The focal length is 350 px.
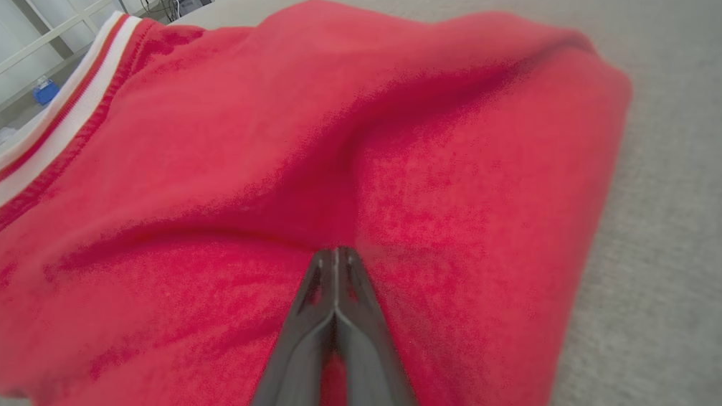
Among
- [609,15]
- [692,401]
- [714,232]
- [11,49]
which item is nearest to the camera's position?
[692,401]

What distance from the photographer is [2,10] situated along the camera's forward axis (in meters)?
1.414

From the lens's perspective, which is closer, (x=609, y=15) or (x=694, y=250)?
(x=694, y=250)

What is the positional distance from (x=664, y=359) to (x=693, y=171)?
2.25 inches

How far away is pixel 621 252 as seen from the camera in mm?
92

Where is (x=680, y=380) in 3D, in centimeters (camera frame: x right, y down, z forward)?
(6.4, 3.5, 7.1)

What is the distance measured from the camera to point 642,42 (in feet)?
0.500

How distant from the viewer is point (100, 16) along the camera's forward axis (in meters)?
1.680

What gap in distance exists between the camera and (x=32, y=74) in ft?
5.104

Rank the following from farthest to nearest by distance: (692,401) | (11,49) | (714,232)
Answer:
(11,49) → (714,232) → (692,401)

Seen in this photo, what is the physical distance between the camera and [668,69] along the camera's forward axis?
0.449ft

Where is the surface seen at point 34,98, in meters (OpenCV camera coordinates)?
(-1.485, -0.482, 1.490)

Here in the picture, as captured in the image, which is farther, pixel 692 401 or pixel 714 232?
pixel 714 232

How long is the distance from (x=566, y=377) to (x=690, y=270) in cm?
3.9

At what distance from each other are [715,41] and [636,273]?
4.58 inches

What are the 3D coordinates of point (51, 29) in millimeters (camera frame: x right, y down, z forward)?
(-1461, -830, 1569)

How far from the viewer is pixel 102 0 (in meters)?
1.694

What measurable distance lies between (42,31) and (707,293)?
2298 mm

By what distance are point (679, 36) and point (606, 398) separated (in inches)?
5.93

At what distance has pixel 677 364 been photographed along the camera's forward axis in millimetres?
72

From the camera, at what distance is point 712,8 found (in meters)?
0.156
